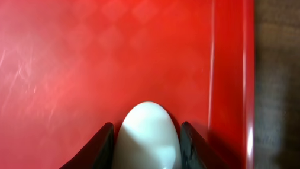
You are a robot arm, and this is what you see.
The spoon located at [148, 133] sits 5 millimeters from the gripper's fingertips.
